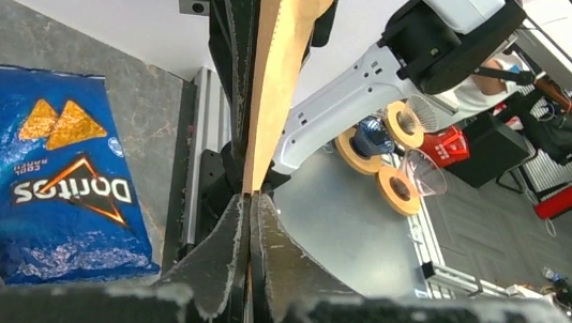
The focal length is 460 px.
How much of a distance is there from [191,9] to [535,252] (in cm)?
373.4

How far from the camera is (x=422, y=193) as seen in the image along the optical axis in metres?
1.046

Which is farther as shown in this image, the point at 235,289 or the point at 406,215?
the point at 406,215

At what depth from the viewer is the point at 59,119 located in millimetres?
554

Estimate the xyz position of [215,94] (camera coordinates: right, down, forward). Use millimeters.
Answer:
(-130, -124, 843)

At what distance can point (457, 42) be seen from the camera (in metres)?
0.474

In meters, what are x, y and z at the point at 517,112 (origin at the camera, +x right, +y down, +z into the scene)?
(1.824, -0.390, 3.753)

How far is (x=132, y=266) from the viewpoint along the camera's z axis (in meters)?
0.515

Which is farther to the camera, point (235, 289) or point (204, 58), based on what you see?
point (204, 58)

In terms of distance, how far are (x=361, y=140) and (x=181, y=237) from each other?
1.608 ft

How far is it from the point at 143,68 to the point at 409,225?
0.627 metres

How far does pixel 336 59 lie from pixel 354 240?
0.338 meters

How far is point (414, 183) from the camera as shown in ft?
3.455

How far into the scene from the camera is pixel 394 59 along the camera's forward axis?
51.0 centimetres

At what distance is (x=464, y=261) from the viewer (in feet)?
8.925

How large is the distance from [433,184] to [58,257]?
0.852 m

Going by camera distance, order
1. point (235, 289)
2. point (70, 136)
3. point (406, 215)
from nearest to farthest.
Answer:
point (235, 289), point (70, 136), point (406, 215)

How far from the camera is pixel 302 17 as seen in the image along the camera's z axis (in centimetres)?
18.6

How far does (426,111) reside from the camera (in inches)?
43.23

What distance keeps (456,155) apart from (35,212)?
9.378ft

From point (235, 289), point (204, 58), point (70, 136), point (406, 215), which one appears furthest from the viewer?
point (406, 215)

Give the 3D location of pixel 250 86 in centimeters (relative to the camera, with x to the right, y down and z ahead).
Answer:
(-1.4, -2.9, 17.7)

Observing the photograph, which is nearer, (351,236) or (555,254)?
(351,236)
